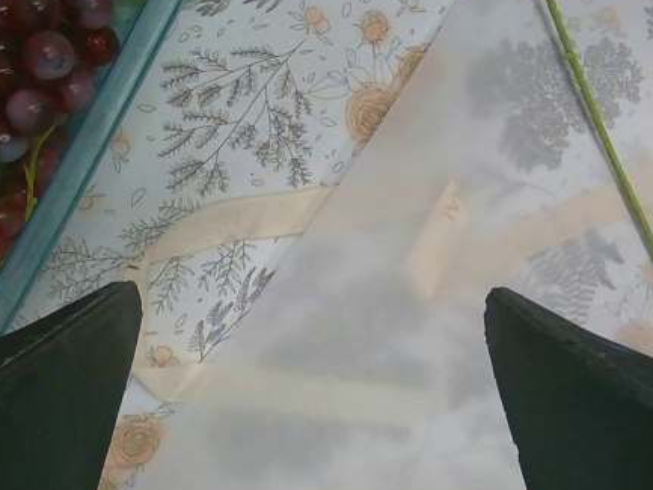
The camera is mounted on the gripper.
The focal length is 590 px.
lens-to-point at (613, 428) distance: 8.8 centimeters
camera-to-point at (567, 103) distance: 39.0 centimeters
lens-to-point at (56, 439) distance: 10.3 centimeters
